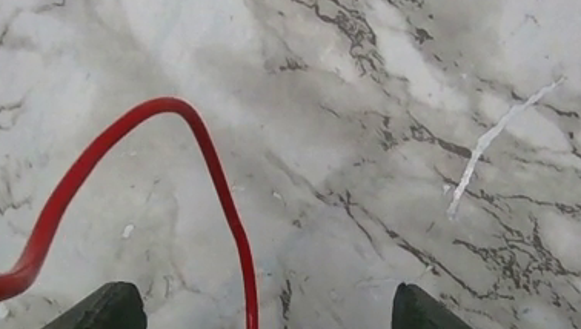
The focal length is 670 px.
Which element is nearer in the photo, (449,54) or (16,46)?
(449,54)

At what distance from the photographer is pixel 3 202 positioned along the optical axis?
0.211 metres

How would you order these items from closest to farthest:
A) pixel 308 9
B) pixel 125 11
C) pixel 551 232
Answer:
pixel 551 232, pixel 308 9, pixel 125 11

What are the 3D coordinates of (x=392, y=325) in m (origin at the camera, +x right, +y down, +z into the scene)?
(0.024, 0.037, 0.152)

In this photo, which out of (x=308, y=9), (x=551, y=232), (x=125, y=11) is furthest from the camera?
(x=125, y=11)

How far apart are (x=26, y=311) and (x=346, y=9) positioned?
0.130m

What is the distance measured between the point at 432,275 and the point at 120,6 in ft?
0.412

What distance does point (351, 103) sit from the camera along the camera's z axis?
7.12 inches

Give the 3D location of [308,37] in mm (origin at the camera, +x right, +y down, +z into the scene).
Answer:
(5, -35, 189)

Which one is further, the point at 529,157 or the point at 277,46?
the point at 277,46

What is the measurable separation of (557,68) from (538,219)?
0.123ft

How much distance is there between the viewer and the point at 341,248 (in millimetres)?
173

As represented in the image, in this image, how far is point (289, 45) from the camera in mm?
190

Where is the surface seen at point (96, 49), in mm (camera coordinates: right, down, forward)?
(-61, -35, 211)

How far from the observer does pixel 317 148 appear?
0.594 ft

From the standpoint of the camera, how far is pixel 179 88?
199 mm

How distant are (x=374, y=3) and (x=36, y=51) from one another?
0.363 feet

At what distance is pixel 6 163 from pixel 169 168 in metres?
0.059

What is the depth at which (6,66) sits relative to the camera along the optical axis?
221 mm

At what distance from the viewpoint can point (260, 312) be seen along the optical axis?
177 mm

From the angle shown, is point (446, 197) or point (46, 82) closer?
point (446, 197)

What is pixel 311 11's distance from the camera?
0.623 ft

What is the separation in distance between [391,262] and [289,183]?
0.035m
